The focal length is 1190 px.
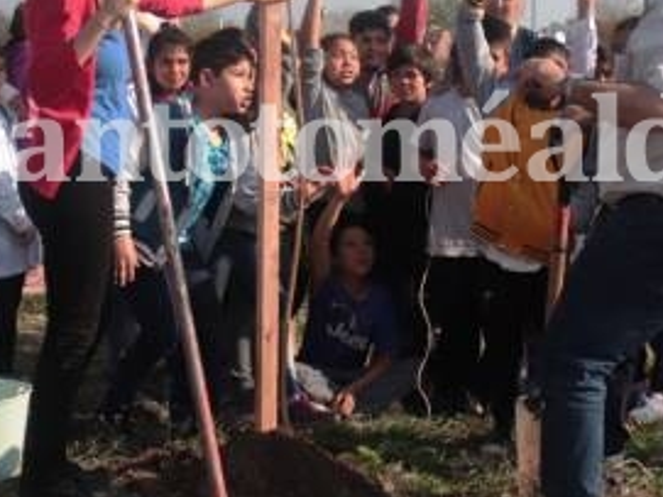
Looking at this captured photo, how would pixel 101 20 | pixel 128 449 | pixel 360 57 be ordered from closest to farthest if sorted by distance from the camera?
pixel 101 20 < pixel 128 449 < pixel 360 57

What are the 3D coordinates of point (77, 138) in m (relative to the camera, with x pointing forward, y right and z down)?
(3.52, -0.75, -0.33)

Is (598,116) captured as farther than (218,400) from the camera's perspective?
No

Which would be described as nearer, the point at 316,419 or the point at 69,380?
the point at 69,380

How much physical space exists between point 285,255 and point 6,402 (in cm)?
163

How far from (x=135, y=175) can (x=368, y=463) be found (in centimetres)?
145

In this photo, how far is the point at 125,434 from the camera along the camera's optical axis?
4.97m

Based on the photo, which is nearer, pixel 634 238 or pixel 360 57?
pixel 634 238

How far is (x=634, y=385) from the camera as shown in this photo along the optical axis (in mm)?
5068

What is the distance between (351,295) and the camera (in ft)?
17.4

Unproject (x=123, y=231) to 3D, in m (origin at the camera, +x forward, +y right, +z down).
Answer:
(3.93, -0.68, -0.06)

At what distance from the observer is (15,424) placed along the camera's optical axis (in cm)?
441

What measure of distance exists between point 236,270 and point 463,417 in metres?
1.16

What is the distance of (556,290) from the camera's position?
4454 millimetres

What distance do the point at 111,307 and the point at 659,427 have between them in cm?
229

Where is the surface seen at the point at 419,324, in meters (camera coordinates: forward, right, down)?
(5.32, 0.39, 0.33)

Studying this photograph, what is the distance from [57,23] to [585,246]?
5.55 feet

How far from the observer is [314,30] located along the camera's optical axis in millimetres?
4778

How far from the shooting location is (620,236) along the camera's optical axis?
3.46m

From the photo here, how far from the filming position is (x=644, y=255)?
3.41 metres

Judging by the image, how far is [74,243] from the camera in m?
3.61

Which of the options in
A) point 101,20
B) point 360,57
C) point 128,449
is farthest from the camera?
point 360,57

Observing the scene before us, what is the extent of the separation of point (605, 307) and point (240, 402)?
220 cm
